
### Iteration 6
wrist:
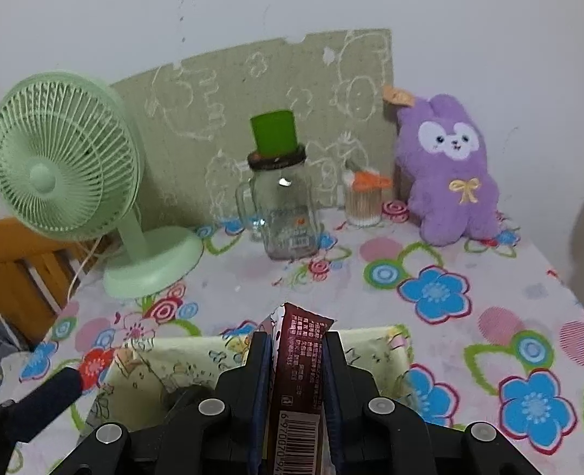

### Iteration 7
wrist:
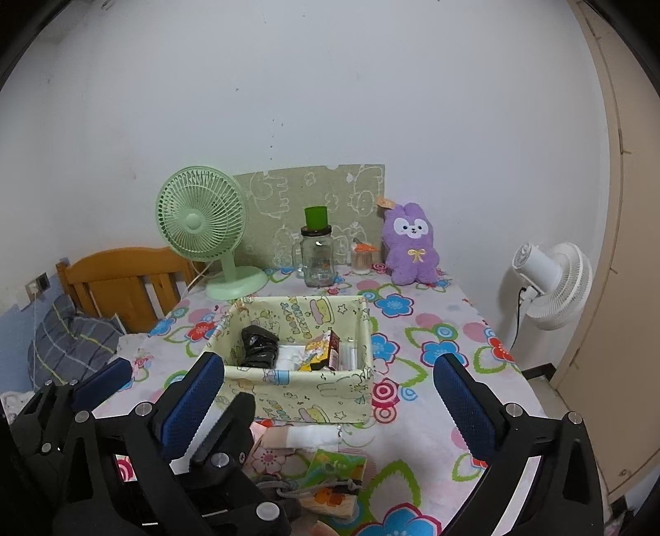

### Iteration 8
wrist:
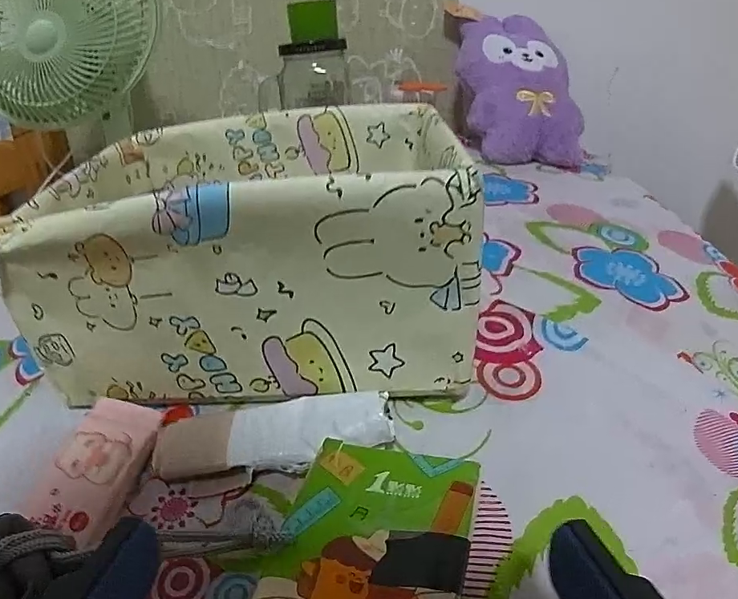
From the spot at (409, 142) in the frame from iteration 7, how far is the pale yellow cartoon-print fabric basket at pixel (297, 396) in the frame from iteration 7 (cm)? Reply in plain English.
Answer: The estimated distance from the pale yellow cartoon-print fabric basket at pixel (297, 396) in the frame from iteration 7 to the spot at (409, 142) in the frame from iteration 7 is 65.6 cm.
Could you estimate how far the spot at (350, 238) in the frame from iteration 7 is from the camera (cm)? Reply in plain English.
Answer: Measured from the camera, the spot at (350, 238) in the frame from iteration 7 is 72.0 cm away.
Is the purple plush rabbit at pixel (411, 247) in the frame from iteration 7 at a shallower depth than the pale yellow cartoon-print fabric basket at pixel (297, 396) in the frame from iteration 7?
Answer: No.
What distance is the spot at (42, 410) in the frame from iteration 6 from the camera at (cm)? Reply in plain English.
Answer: The depth of the spot at (42, 410) in the frame from iteration 6 is 11.2 cm.
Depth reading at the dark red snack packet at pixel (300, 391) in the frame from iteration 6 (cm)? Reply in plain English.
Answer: The z-distance from the camera to the dark red snack packet at pixel (300, 391) in the frame from iteration 6 is 10.2 cm.
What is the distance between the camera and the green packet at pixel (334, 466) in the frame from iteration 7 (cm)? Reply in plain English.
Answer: Relative to the camera, the green packet at pixel (334, 466) in the frame from iteration 7 sits at a depth of 20.8 cm.
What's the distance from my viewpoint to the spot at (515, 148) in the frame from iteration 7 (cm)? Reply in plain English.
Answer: The distance between the lens and the spot at (515, 148) in the frame from iteration 7 is 55.7 cm.
